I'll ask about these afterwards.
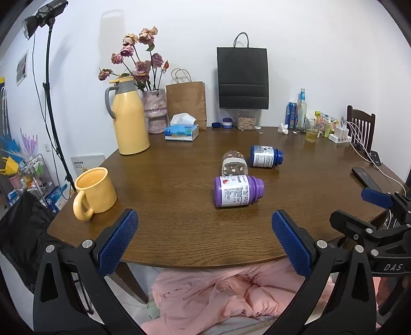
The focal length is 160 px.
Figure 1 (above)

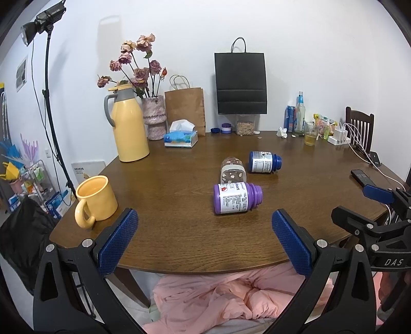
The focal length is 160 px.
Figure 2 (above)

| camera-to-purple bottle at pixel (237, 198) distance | 30 centimetres |
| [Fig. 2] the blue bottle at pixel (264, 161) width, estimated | 6 centimetres |
